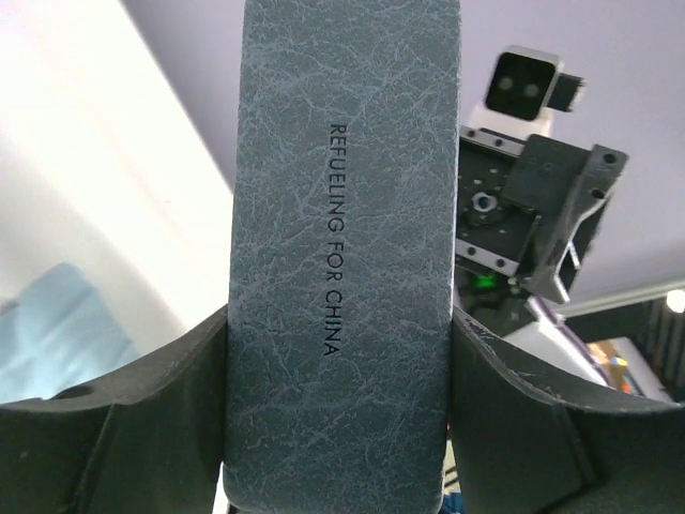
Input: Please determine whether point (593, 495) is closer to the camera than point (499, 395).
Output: Yep
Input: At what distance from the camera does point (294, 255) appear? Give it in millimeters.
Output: 124
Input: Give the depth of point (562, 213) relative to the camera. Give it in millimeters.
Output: 253
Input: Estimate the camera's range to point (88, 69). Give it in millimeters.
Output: 382
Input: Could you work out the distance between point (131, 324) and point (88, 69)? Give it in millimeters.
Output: 237
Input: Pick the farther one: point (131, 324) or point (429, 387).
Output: point (131, 324)
